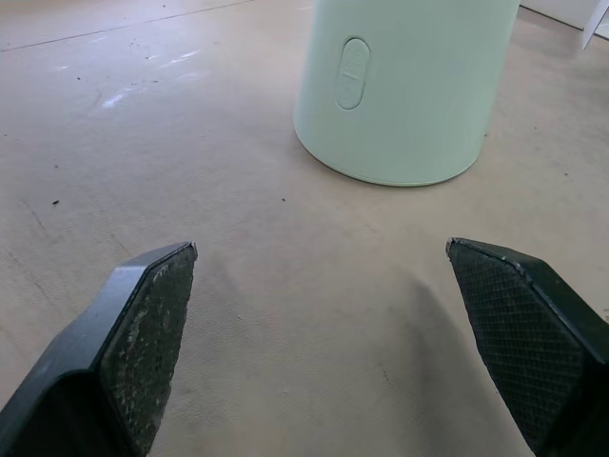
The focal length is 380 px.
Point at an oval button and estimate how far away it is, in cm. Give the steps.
Pixel: (352, 72)
Endpoints: (346, 109), (358, 39)
Size in pixels = sqrt((358 - 346)**2 + (109 - 39)**2) = 71 px
Actual size ~ 2.3 cm
Distance from the camera = focal length * actual size / size in pixels = 380 * 2.3 / 71 = 12.3 cm
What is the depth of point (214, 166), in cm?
14.5
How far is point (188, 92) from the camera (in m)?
0.183
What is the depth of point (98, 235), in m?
0.117
